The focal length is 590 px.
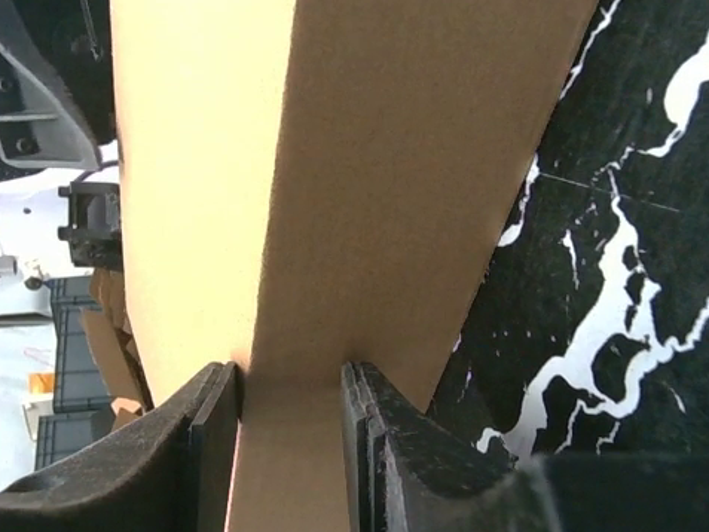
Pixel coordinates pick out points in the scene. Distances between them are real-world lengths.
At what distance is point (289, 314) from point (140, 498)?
6.7 centimetres

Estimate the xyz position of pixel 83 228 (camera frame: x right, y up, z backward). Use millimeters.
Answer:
(-260, 37, -552)

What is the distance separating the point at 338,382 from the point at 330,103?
73 mm

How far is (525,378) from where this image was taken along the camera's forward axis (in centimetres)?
13.4

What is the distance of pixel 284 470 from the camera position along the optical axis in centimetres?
15.8

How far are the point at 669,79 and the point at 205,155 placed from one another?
0.353 ft

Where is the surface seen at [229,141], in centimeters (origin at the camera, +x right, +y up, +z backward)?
(-2.9, 2.9, -13.6)

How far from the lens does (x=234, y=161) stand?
0.135m

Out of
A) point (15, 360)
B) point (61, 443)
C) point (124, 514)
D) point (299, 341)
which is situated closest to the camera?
point (124, 514)

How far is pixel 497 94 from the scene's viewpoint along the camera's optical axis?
12.0 centimetres

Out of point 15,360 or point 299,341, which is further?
point 15,360

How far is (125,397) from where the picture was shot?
2.905 feet

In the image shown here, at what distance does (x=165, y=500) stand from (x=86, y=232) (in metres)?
0.530

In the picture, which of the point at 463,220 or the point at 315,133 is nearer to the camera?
the point at 315,133

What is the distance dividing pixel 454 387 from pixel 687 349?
0.249 feet

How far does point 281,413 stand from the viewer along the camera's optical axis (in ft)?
0.479

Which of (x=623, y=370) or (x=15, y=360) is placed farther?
(x=15, y=360)

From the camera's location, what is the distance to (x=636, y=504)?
0.032 metres

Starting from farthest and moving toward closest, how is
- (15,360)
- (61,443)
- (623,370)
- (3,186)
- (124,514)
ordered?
(15,360) > (61,443) > (3,186) > (623,370) > (124,514)

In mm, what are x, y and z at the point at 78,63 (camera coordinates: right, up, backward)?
(-153, 112, -321)

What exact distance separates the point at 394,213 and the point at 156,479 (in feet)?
0.246

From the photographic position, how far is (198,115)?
0.162 meters

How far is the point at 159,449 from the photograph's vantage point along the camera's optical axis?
83 millimetres
